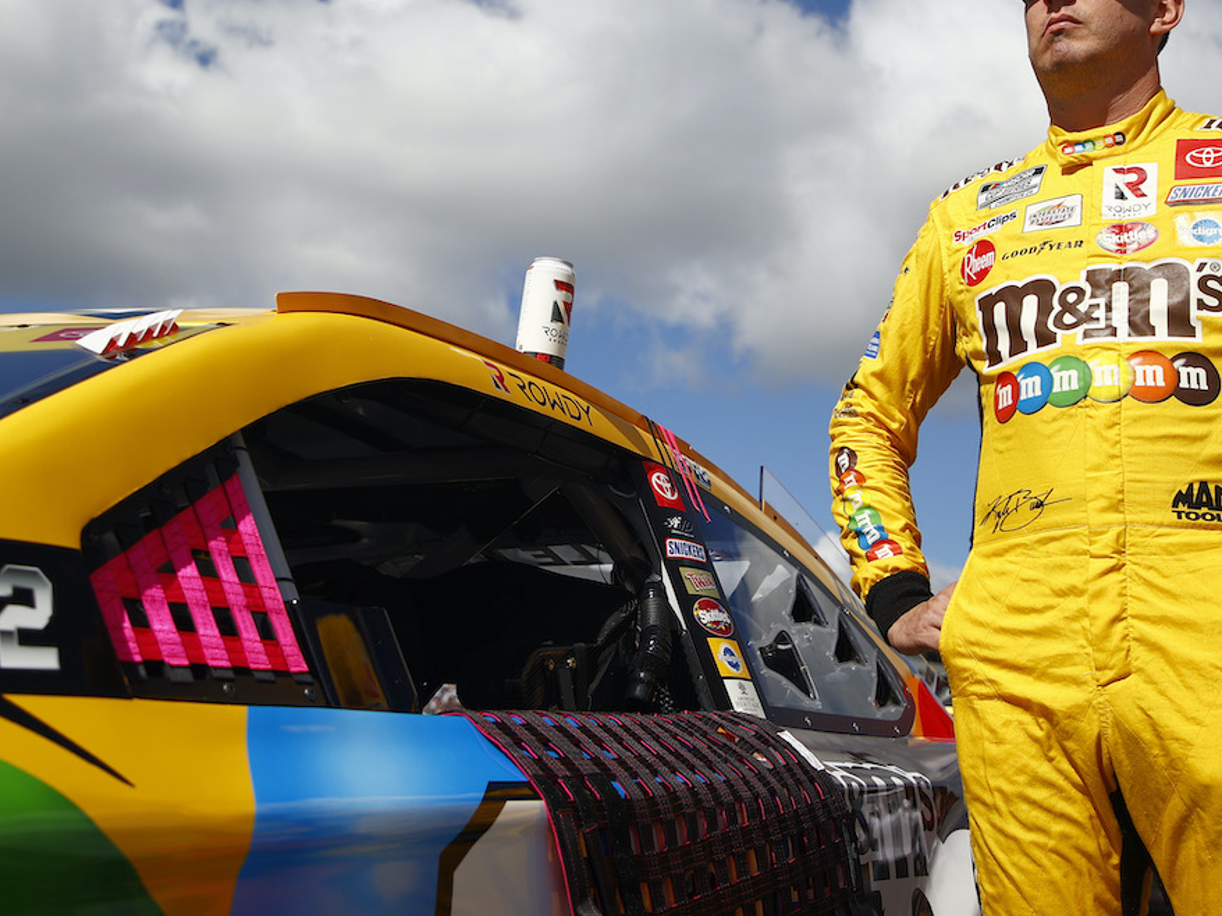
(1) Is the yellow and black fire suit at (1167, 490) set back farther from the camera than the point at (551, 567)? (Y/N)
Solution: N
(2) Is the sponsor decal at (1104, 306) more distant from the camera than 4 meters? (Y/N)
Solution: N
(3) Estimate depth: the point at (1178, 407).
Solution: Approx. 1.73 meters
